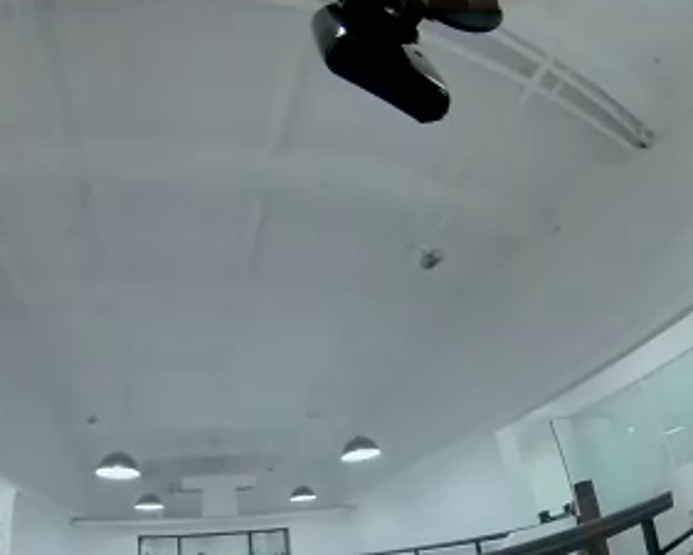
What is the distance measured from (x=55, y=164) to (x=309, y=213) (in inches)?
74.89

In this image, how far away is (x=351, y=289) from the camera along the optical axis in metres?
3.854

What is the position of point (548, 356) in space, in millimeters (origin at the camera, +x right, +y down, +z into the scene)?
(1937, 650, 3383)

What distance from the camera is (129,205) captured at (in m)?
2.609

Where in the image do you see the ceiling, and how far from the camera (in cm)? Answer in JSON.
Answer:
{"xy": [181, 215], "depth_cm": 280.5}

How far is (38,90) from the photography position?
1.817 metres

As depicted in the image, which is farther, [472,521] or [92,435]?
[92,435]

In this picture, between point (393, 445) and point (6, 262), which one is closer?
point (6, 262)

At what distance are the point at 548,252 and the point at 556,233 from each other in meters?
0.198

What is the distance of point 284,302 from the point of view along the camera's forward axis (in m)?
3.785

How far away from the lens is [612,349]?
2.869 m

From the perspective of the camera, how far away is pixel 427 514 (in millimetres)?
4855

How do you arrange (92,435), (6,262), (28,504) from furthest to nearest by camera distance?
(92,435) > (28,504) > (6,262)

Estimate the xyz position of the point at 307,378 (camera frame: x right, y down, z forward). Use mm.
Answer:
(-513, 1338, 4853)

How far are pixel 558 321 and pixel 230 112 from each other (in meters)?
3.182

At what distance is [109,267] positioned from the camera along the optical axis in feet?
9.645

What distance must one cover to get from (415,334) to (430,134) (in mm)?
2578

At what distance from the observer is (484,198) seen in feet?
10.854
